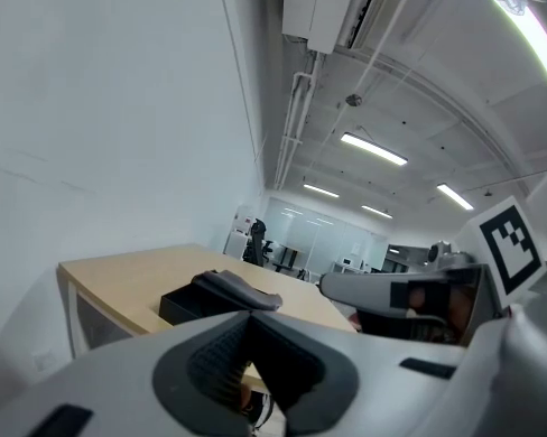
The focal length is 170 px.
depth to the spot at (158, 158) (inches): 24
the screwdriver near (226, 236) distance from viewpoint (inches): can't see any screwdriver
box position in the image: (192, 304)
